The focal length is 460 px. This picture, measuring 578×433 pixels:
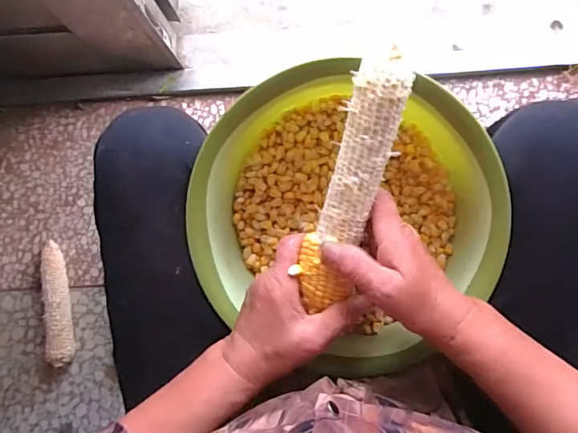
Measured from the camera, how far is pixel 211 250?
0.42 meters

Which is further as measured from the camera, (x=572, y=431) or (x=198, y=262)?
(x=198, y=262)

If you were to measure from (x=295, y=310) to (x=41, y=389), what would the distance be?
68.1cm

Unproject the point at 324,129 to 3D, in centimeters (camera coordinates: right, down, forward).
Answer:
(3.4, -8.4, 44.9)

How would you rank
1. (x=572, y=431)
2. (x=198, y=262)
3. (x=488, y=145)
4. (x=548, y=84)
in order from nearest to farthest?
(x=572, y=431), (x=488, y=145), (x=198, y=262), (x=548, y=84)

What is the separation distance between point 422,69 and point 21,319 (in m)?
0.86

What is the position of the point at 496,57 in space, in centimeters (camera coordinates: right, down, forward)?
(37.9, -29.1, 83.5)

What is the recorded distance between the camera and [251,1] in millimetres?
912

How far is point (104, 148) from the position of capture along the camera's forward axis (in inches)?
16.14

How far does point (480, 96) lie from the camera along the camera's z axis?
82.7 cm

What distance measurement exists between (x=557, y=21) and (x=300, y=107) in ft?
2.23

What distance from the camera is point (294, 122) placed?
0.44m

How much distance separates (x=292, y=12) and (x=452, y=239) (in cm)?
63.9

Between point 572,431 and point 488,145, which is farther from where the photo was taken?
point 488,145

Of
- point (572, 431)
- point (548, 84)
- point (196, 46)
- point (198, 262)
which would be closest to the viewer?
point (572, 431)

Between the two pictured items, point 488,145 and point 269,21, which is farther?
point 269,21

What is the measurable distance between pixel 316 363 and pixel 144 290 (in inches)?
6.41

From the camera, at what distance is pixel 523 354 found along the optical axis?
1.063ft

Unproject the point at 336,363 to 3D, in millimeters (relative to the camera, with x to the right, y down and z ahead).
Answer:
(42, 131, 412)

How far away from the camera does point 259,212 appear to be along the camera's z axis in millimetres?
464

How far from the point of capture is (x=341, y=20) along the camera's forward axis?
889mm

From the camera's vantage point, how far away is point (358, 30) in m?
0.88

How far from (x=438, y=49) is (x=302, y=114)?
529mm
